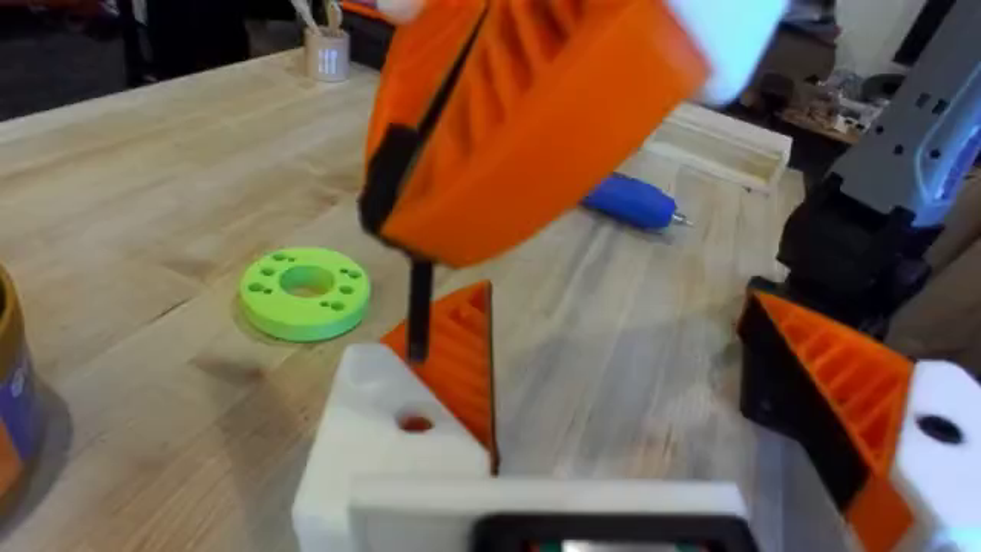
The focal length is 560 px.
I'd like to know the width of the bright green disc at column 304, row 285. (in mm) Roughly 87 millimeters.
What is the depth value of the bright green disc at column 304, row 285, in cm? Looks like 42.6 centimeters.
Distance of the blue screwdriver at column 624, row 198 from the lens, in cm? The camera is 59.1 centimeters from the blue screwdriver at column 624, row 198.
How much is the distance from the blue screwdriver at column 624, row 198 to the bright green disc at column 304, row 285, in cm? approx 34.2 centimeters
